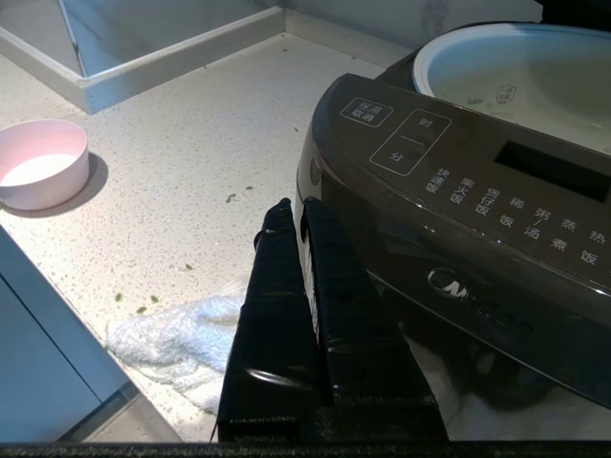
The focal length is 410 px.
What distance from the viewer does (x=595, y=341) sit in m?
0.143

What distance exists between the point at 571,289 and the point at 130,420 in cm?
114.4

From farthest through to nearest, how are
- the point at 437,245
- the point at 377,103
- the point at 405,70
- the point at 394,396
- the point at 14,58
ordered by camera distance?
the point at 14,58, the point at 405,70, the point at 377,103, the point at 437,245, the point at 394,396

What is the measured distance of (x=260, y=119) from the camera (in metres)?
0.558

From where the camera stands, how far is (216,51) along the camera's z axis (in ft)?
2.198

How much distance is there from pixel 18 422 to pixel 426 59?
96.3 centimetres

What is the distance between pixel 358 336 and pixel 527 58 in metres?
0.390

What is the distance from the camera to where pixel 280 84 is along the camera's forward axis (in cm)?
63.4

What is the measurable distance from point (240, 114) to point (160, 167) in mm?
150

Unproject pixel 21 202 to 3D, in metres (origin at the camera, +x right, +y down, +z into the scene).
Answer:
(-0.287, -0.027, 0.390)

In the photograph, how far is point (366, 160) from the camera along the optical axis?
7.13 inches

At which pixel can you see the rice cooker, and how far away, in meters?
(499, 210), 0.161 meters

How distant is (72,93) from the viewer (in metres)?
0.539

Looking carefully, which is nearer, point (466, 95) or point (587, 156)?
point (587, 156)

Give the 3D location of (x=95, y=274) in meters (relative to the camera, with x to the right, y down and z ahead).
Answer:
(-0.194, 0.042, 0.362)

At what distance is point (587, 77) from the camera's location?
0.371m

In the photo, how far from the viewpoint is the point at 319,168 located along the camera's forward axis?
0.190m

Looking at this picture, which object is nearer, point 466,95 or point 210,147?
point 466,95
